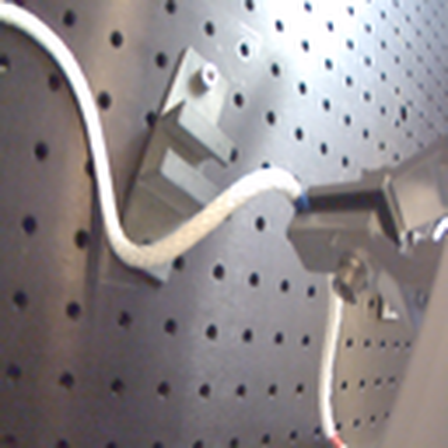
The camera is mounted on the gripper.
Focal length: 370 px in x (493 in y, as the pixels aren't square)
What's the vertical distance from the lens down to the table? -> 6.2 in
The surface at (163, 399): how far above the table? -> 0.0 in
